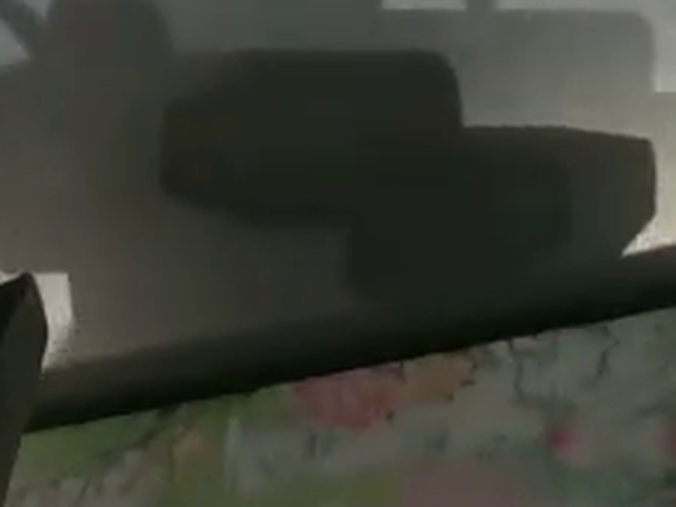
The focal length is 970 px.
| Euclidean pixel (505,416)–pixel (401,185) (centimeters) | 4 |
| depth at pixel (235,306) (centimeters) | 16 |
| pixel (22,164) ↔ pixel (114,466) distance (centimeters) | 5 |
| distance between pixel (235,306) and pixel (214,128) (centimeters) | 3 |
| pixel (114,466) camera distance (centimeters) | 15 |
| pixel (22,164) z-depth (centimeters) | 16 |
